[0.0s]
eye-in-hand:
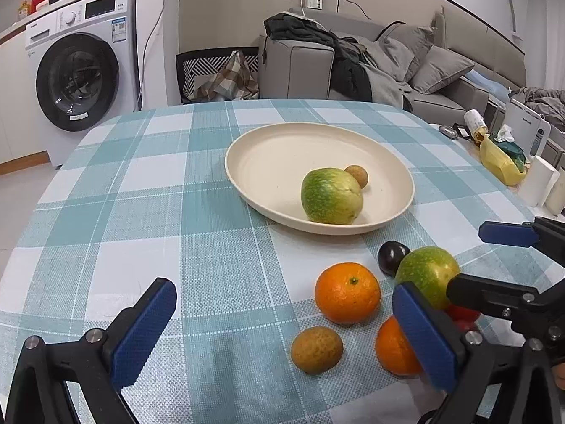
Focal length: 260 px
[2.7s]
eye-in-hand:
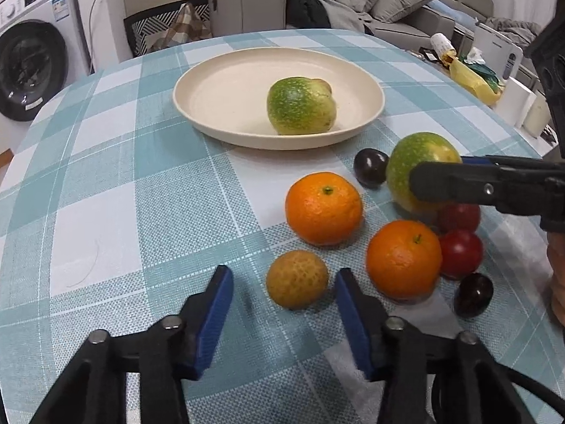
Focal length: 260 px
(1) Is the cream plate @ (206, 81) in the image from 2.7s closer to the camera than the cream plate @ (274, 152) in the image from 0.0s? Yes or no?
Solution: yes
